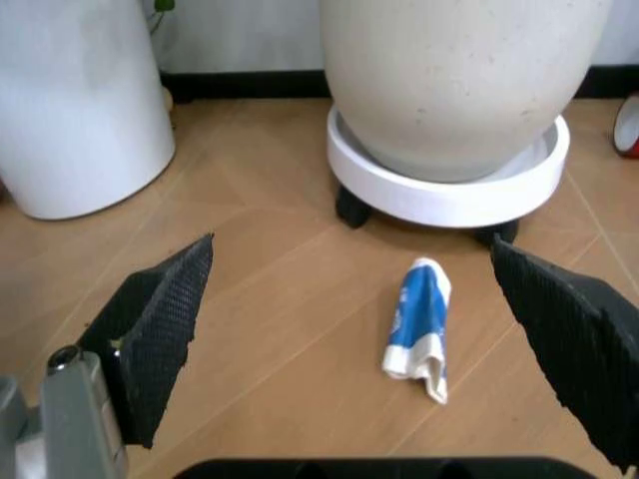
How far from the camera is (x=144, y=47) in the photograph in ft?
2.18

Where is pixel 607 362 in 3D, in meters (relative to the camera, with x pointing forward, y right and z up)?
(0.074, 0.068, -0.021)

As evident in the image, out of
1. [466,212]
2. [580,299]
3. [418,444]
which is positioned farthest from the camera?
[466,212]

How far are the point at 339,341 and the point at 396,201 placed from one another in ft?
0.56

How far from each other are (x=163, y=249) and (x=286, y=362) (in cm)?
30.5

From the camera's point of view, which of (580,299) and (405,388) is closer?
(580,299)

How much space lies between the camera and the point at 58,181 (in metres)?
0.61

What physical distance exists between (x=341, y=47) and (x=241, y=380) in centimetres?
35.7

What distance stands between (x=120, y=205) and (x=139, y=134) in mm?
119

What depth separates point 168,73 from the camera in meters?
1.02

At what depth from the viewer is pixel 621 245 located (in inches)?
19.29

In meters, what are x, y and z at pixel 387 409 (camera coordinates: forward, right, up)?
(0.363, 0.081, -0.143)

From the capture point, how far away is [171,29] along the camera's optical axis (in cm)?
95.0

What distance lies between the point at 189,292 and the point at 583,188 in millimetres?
725

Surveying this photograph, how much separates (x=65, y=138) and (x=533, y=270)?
0.73m

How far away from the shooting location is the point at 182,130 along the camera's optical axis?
0.89m

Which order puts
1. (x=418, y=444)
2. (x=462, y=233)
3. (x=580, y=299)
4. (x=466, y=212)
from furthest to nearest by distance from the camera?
(x=462, y=233), (x=466, y=212), (x=418, y=444), (x=580, y=299)

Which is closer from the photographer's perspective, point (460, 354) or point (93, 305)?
point (460, 354)

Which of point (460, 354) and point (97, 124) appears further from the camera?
point (97, 124)

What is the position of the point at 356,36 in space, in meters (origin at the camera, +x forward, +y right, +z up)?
(0.406, 0.051, 0.194)

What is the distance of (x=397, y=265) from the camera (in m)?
0.50

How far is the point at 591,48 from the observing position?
379 millimetres

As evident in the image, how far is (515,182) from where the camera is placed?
0.43 metres
